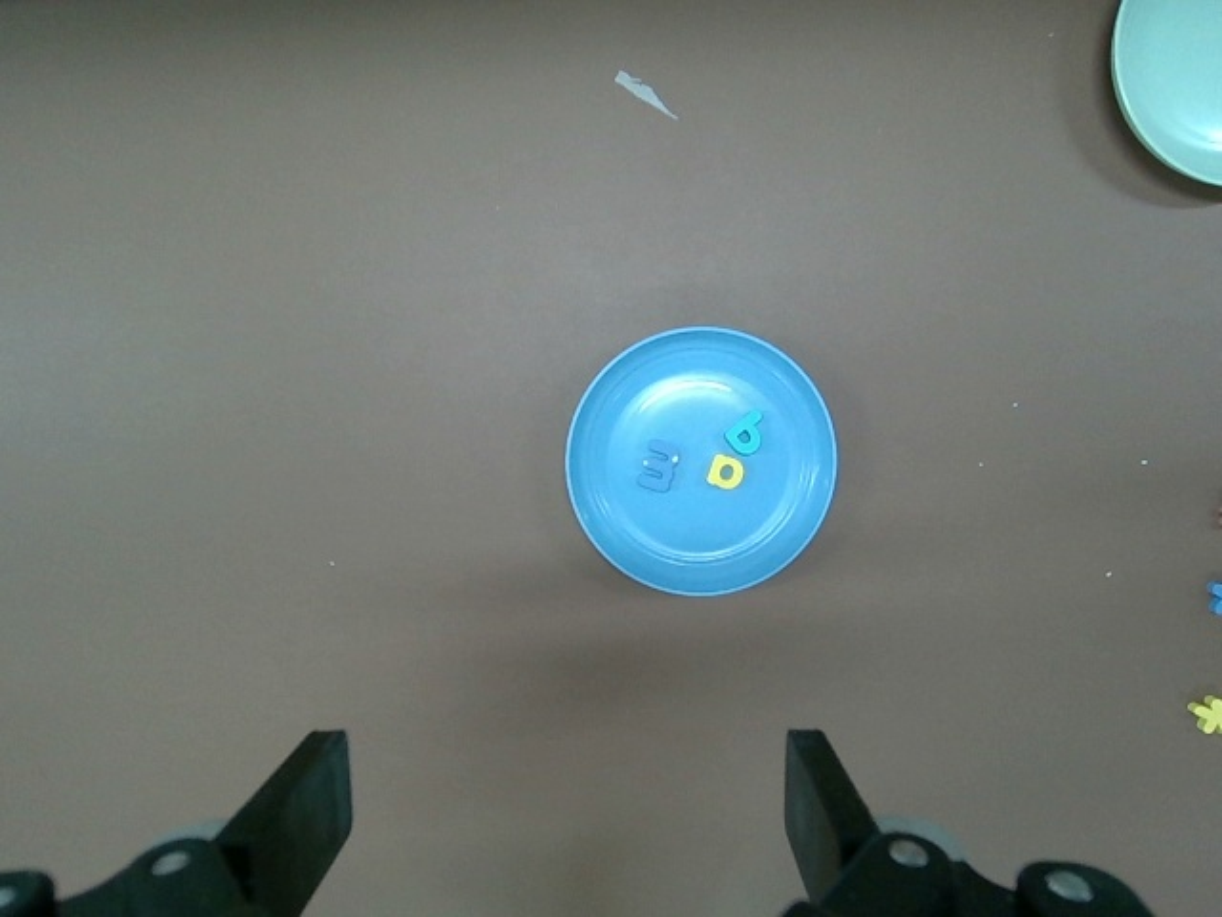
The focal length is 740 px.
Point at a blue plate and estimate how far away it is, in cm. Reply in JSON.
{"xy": [701, 438], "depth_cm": 55.6}
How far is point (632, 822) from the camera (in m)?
0.593
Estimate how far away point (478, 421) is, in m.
0.566
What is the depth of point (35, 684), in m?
0.598
